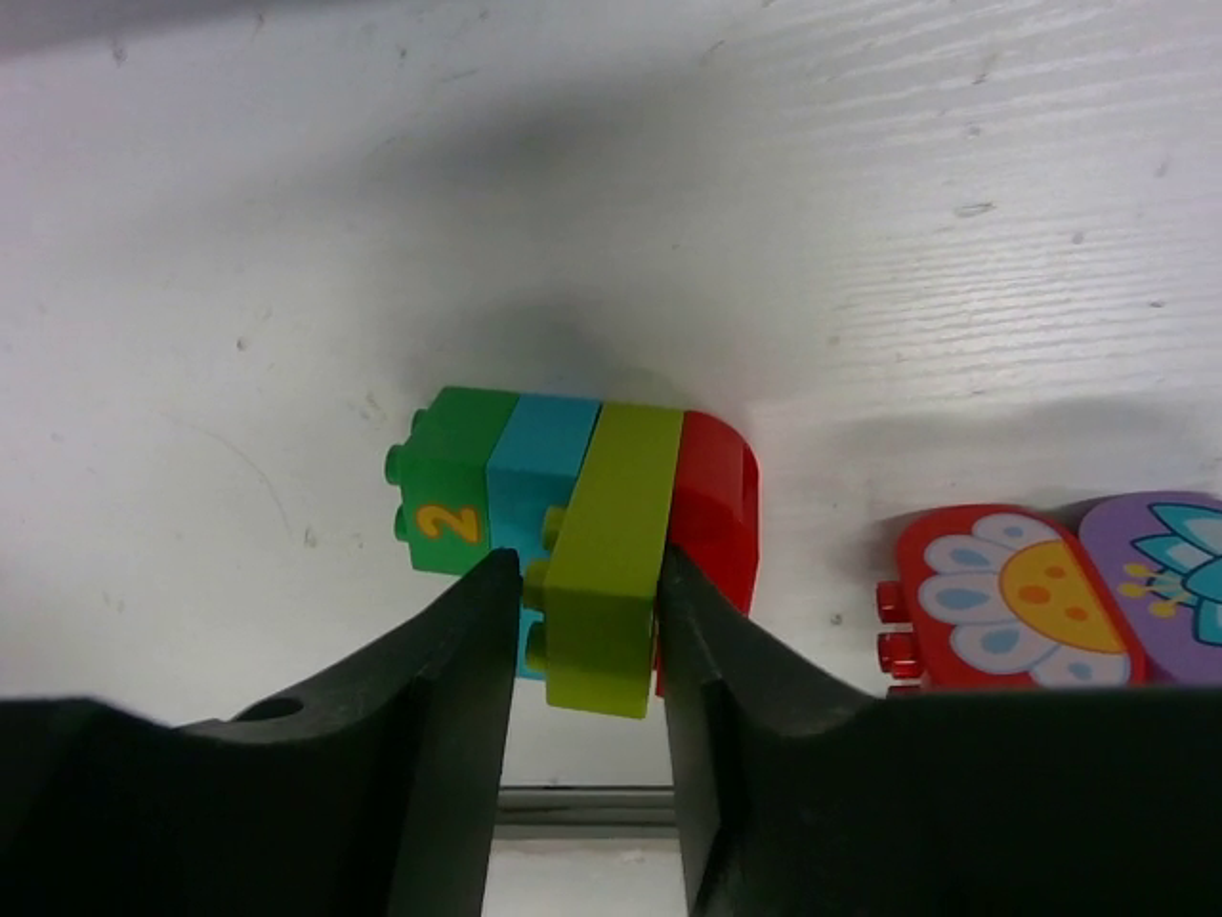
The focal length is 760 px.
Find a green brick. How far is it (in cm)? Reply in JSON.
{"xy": [434, 469], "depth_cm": 15.7}
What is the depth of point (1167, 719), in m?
0.033
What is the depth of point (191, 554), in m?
0.228
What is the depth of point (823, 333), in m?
0.163
